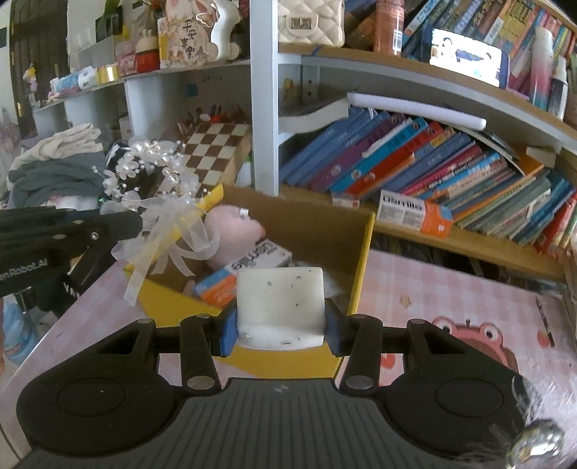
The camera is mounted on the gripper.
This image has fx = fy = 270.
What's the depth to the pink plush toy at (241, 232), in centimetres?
35.5

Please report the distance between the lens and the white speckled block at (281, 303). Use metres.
0.133

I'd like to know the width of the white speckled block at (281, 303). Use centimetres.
4.3

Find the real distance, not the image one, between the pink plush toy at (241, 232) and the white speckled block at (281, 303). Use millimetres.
231

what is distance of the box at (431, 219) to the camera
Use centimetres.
42.8

